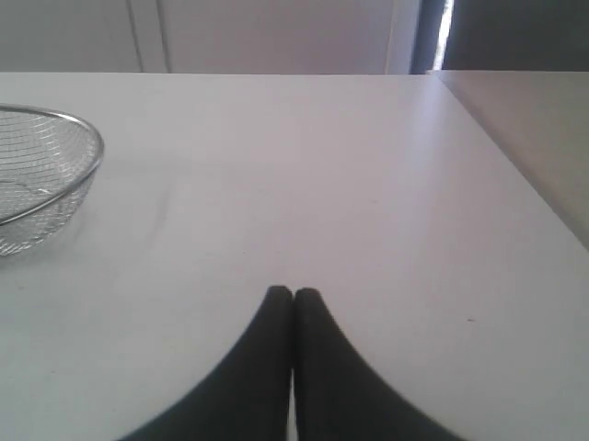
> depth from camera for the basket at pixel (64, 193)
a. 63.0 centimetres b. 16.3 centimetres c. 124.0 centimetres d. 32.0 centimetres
d
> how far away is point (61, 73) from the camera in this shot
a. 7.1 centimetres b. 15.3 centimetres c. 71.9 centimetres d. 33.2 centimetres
c
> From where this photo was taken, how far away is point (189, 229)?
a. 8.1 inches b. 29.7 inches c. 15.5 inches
c
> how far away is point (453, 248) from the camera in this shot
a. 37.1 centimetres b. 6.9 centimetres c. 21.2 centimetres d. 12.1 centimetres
a
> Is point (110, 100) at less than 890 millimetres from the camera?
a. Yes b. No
a
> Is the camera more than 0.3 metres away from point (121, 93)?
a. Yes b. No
a
